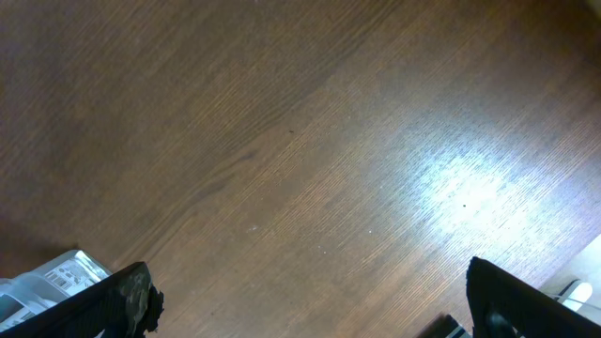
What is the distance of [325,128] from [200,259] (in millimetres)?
209

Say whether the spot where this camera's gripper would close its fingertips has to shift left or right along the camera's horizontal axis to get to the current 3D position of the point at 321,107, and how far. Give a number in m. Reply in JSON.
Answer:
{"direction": "right", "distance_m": 0.026}

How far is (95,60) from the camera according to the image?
1.024 feet

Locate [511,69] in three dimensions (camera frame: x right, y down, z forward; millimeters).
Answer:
(241, -112, 341)

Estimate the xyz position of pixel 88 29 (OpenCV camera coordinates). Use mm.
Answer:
(-213, -141, 307)

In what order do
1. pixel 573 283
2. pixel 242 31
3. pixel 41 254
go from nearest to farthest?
1. pixel 242 31
2. pixel 41 254
3. pixel 573 283

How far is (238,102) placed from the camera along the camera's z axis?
1.077ft

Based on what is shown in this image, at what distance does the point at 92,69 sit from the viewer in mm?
313

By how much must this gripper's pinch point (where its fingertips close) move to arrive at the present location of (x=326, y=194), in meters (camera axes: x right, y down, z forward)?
(0.033, -0.004, 0.256)

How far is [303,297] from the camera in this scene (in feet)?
1.212

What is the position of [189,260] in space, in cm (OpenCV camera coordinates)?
(-12.6, 10.8, 35.3)

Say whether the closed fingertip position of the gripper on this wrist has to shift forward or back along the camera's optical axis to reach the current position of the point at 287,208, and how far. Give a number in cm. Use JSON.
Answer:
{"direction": "forward", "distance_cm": 25.6}

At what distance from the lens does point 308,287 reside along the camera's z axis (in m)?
0.368

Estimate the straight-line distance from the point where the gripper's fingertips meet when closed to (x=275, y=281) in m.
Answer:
0.288

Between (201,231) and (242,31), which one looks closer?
(242,31)

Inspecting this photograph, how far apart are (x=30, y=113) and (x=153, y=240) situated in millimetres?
184

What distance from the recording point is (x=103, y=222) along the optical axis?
0.339 meters

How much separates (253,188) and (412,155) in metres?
0.186

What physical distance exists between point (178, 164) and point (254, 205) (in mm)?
95

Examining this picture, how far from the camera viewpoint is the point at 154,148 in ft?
1.083

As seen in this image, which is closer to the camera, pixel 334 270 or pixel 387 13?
pixel 387 13

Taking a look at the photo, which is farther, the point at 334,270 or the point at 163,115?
the point at 334,270

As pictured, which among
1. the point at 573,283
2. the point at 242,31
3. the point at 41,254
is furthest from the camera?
the point at 573,283

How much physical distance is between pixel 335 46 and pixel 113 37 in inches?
9.08

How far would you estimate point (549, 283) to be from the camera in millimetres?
388

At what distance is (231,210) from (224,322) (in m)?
0.141

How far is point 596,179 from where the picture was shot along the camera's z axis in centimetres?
36.8
